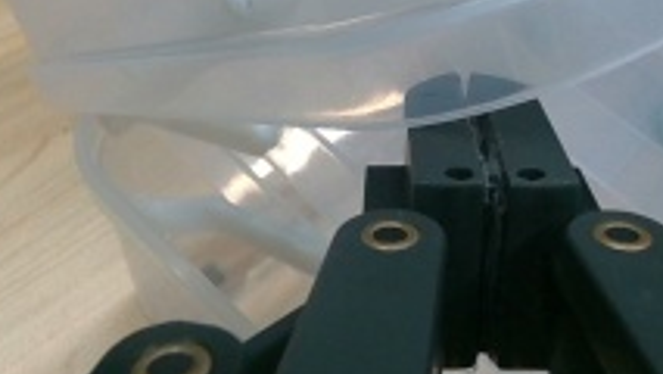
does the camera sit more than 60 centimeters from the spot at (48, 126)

no

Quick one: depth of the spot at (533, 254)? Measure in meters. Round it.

Estimated at 0.09 meters.

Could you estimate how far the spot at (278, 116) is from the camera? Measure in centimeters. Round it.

About 13 centimeters from the camera.

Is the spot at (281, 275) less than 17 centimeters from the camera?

no

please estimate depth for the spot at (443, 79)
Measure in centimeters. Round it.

It's roughly 11 centimeters from the lens.

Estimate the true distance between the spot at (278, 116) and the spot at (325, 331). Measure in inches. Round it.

Roughly 3 inches in a straight line.

